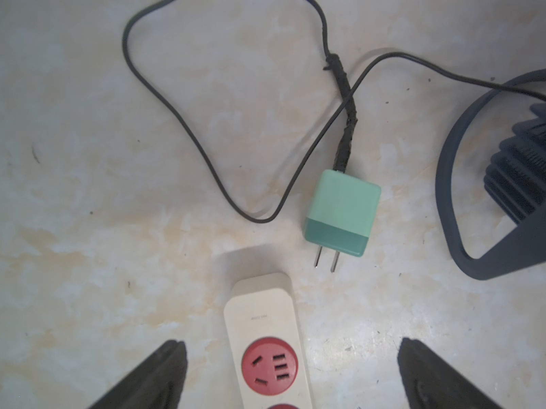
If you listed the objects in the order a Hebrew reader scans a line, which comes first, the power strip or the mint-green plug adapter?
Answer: the mint-green plug adapter
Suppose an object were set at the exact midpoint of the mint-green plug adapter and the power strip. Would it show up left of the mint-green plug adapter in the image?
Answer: yes
